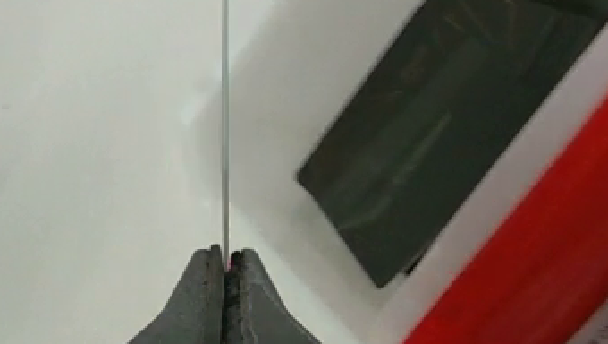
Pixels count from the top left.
Report the depth difference of the surface at (120,146) with respect to the surface at (523,153). (Unit: mm) Use a full sentence. From the viewpoint, the surface at (120,146) is farther than the surface at (523,153) by approximately 206 millimetres.
Looking at this photo, is the surface at (496,214) or the surface at (40,210) farther from where the picture was taken? Use a full sentence. Ranking the surface at (496,214) and the surface at (40,210) by depth, the farther comes out as the surface at (40,210).
How far does the surface at (506,178) sit from the surface at (424,330)? (Unit: mm) Use a full sentence. distance from the surface at (424,330) to the surface at (506,178) is roughly 44 millimetres
Nearer to camera: the surface at (104,249), or the surface at (424,330)? Use a full sentence. In the comparison between the surface at (104,249) and the surface at (424,330), the closer to the camera is the surface at (424,330).
